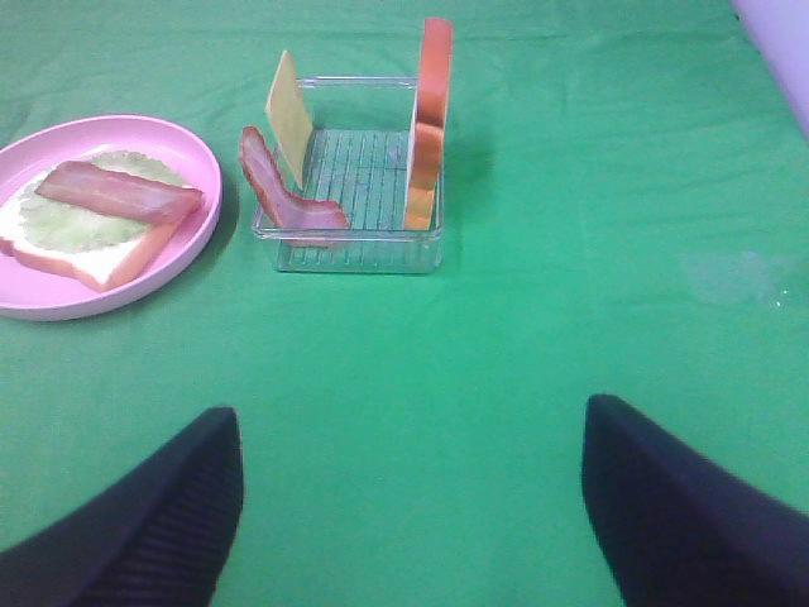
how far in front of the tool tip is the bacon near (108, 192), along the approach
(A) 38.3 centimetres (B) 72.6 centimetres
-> A
